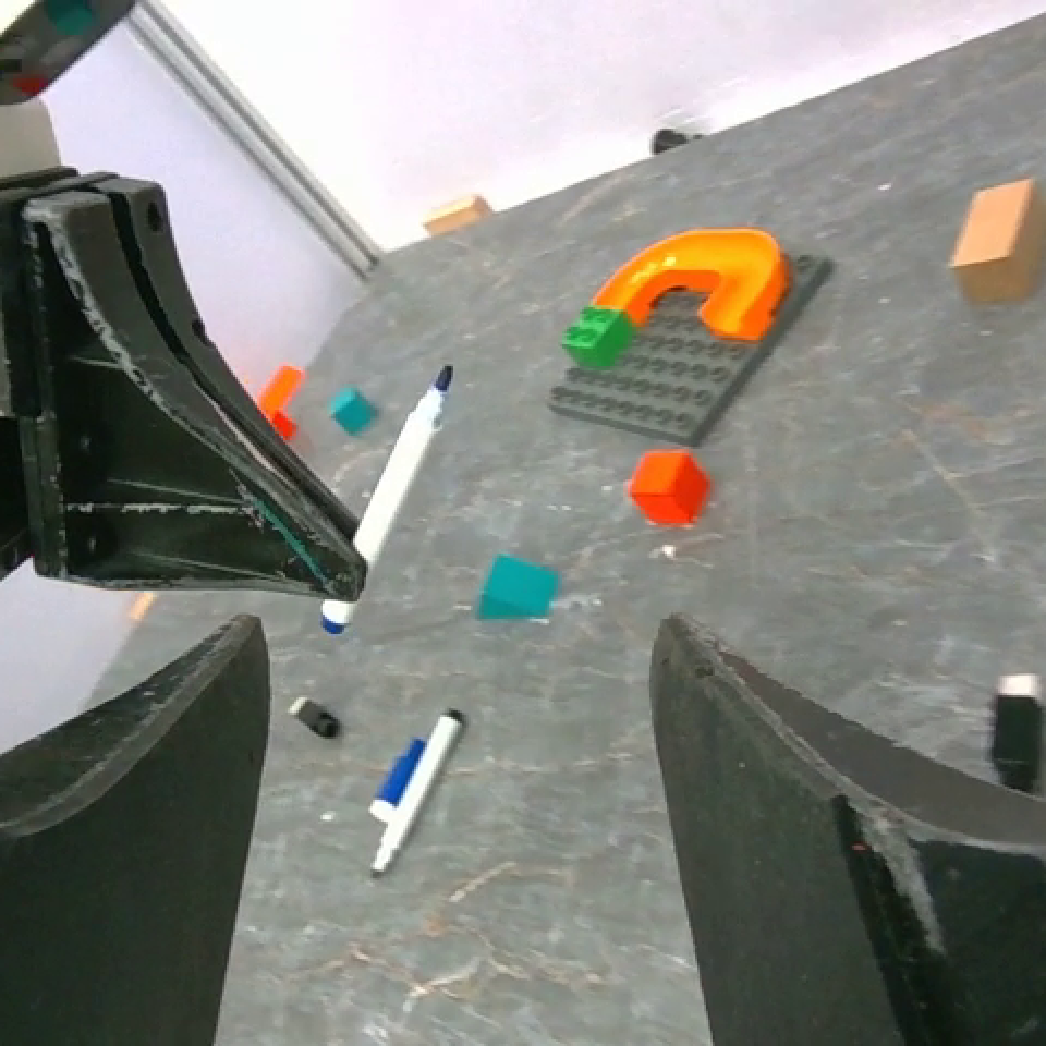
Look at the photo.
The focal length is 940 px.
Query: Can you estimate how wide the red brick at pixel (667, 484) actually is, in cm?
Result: 3.9 centimeters
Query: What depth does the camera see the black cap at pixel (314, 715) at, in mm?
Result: 532 millimeters
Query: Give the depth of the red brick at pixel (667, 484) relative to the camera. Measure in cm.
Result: 43.9 centimeters
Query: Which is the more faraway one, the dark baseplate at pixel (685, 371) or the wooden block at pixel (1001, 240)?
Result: the dark baseplate
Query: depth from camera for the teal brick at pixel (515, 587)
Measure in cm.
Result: 48.3 centimeters
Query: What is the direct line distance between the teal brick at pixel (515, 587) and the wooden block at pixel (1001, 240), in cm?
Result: 26.8 centimeters
